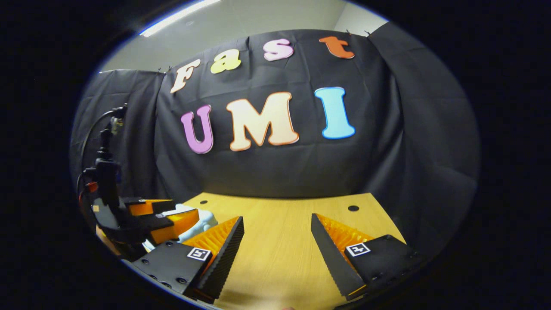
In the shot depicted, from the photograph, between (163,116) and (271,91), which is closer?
(271,91)

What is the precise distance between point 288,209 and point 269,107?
1.898ft

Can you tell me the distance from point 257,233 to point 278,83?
79.9 cm

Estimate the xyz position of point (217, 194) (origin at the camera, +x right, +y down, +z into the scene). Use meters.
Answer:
(-0.384, 0.268, 0.819)

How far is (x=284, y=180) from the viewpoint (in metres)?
0.703

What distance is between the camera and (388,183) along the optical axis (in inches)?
23.83

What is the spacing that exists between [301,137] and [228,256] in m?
0.623

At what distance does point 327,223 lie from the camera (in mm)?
116

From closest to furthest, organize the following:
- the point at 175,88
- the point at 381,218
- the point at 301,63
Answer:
1. the point at 381,218
2. the point at 301,63
3. the point at 175,88

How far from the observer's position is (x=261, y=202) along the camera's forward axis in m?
0.701

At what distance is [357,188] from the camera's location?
2.151 ft

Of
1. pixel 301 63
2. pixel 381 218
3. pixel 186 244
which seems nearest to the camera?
pixel 186 244

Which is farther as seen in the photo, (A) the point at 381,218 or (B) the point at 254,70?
(B) the point at 254,70

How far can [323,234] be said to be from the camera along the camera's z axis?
0.345 feet

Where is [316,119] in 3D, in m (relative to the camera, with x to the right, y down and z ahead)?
(0.199, -0.216, 0.618)

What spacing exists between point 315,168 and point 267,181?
0.260 meters

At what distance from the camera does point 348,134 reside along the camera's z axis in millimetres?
597

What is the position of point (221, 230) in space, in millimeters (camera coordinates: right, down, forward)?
(-53, 79, 108)

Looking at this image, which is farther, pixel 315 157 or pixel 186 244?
pixel 315 157

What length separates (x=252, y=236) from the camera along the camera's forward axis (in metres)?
0.438

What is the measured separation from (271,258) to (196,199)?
2.200 ft

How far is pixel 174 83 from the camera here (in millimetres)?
686

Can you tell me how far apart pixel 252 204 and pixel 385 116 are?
910 millimetres
